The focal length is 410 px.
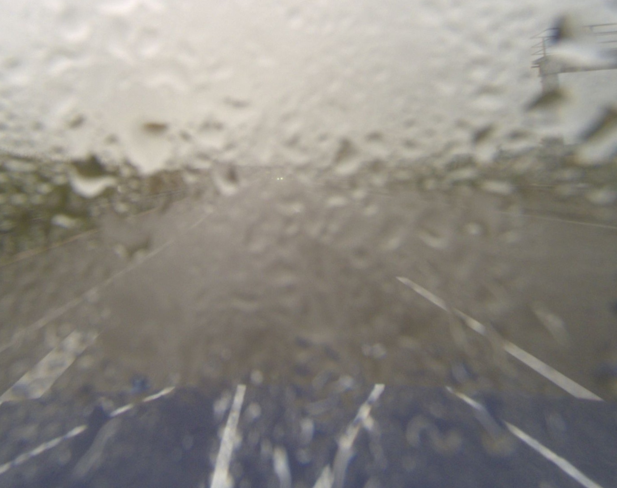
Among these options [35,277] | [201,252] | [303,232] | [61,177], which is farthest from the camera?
[61,177]

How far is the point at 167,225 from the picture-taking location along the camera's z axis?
1390cm

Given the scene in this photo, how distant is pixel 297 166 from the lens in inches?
150

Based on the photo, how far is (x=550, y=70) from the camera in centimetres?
1591

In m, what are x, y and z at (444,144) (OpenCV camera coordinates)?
(0.96, -0.74, 3.09)

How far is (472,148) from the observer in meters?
3.06

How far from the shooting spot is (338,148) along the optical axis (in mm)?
3721

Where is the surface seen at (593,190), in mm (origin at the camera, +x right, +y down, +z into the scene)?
(3007, -626, 4943)

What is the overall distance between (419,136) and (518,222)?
3043mm

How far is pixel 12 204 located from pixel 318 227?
1197 centimetres

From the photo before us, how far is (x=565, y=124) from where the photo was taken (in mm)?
15922

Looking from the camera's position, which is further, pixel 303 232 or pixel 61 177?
pixel 61 177

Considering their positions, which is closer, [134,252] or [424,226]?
[134,252]

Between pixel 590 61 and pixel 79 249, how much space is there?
18.5 metres

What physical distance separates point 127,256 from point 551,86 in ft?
52.7

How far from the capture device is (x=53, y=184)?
19.4 m

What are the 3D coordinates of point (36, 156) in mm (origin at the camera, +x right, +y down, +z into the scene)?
(-16173, -5033, 21408)

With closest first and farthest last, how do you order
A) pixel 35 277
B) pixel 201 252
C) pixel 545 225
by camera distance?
pixel 545 225
pixel 35 277
pixel 201 252

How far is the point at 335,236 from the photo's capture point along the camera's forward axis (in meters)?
11.0

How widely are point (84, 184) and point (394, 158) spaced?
21.6 metres

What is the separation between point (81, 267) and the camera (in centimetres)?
744

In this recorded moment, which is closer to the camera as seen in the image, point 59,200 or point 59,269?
point 59,269

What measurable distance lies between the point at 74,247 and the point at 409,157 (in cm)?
937
